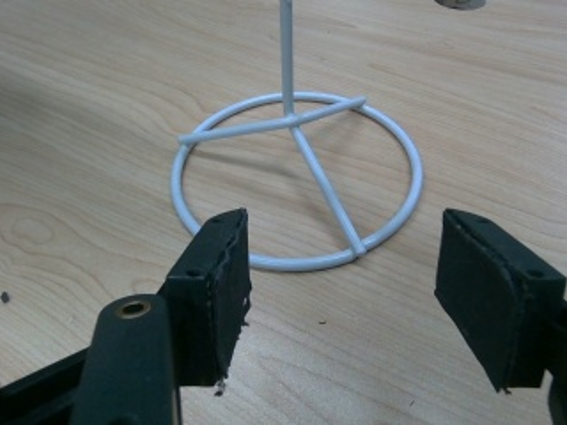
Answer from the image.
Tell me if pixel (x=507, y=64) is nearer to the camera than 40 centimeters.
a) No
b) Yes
b
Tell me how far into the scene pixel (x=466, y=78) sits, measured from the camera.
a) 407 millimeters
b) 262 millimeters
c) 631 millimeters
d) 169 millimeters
b
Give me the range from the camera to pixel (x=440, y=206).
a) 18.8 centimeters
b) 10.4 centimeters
a
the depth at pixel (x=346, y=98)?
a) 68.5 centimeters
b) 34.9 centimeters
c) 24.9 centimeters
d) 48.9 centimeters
c
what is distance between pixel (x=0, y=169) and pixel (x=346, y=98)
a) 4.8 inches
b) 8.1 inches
b
